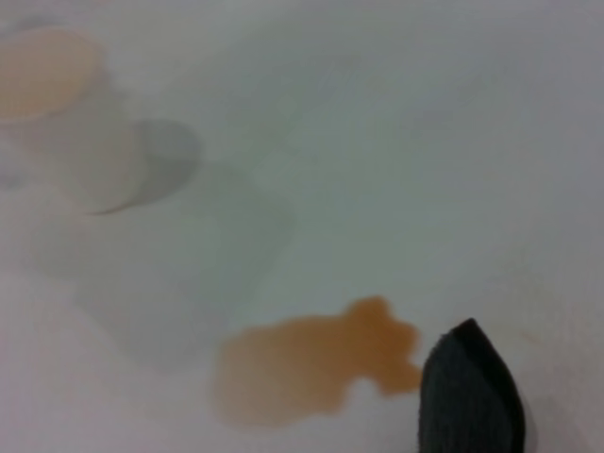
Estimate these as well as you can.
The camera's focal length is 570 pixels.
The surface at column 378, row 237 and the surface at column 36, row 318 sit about 0.181 meters from each other.
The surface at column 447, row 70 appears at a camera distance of 0.355 meters.
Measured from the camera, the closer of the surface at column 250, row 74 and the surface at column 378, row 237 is the surface at column 378, row 237.
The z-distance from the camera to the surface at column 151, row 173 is 0.343 meters.
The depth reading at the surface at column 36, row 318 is 0.296 meters.
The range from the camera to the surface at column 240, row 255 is 0.298 meters.
